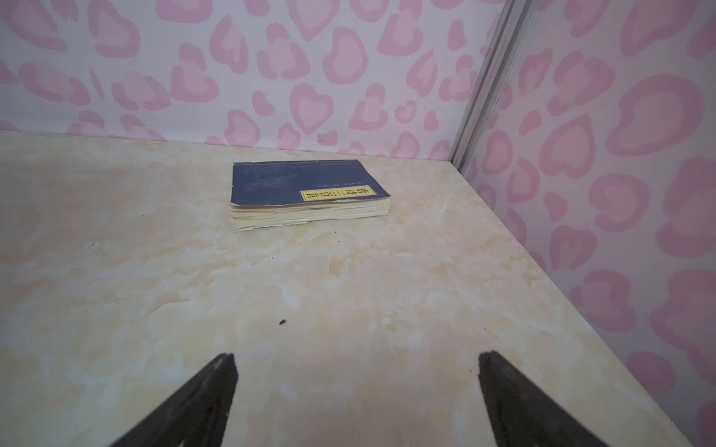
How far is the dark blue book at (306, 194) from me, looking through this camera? 306 mm
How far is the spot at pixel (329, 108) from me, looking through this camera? 430 mm
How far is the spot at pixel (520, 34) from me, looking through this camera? 380 mm
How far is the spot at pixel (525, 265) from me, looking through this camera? 291 mm
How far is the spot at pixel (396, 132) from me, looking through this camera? 474 mm
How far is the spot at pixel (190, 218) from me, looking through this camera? 271 mm
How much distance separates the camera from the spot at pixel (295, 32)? 363 mm
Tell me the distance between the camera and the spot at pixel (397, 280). 248 mm
